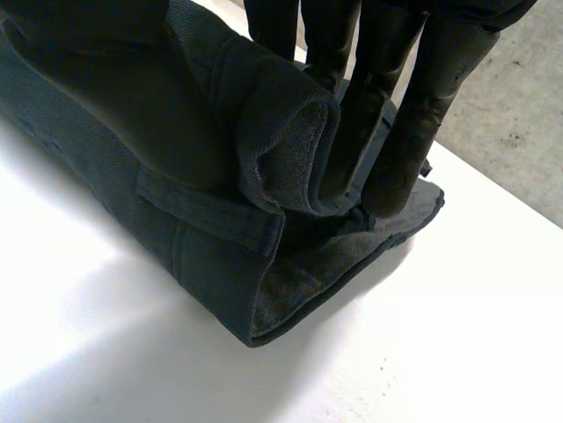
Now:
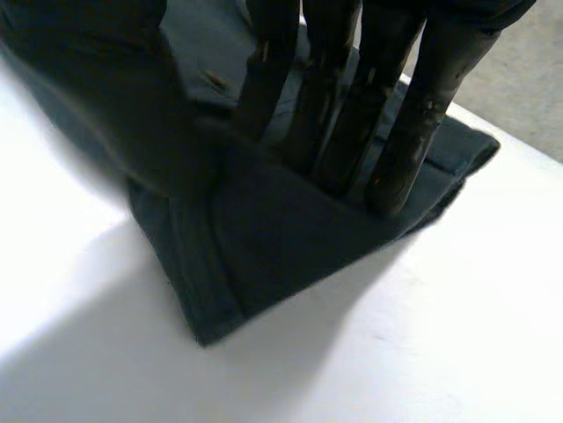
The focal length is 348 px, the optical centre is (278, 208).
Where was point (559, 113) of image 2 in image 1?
out of view
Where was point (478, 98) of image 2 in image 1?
[536, 192]
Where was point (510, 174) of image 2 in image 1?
out of view
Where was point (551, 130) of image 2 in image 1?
out of view
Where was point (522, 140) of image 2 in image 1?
out of view
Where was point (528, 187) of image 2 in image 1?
out of view
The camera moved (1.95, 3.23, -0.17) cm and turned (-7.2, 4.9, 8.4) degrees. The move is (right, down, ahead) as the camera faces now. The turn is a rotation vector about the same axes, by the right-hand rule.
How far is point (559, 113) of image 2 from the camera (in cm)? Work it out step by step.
In image 1: out of view, so can't triangulate
Depth ≈ 54.6 cm
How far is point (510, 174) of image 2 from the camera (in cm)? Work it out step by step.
In image 1: out of view, so can't triangulate
Depth ≈ 45.7 cm
